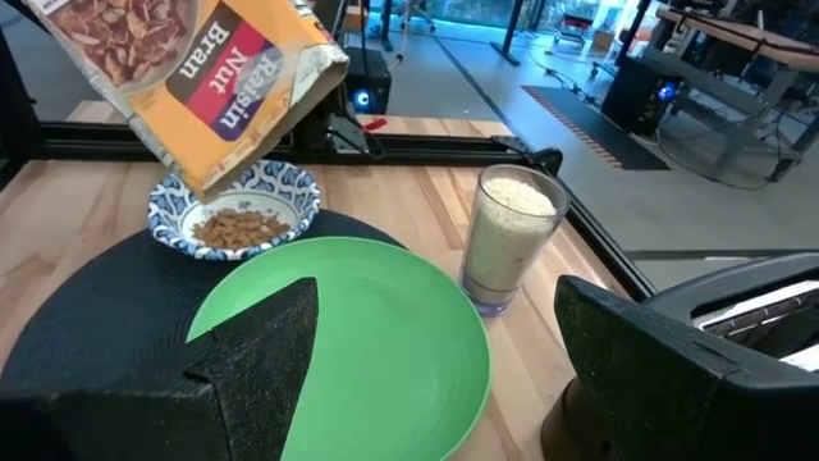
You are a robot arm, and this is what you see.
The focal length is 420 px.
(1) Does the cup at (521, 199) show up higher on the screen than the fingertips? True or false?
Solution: True.
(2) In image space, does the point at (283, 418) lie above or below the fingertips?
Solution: The point at (283, 418) appears below the fingertips in the shot.
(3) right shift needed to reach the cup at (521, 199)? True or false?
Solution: True
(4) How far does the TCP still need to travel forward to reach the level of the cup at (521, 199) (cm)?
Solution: Close to 28.2 cm.
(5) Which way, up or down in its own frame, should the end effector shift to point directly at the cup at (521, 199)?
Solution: Move the gripper down.
